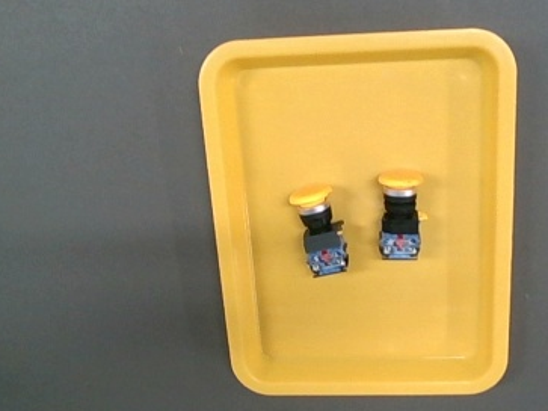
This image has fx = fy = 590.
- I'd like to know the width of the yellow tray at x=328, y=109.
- 0.263m
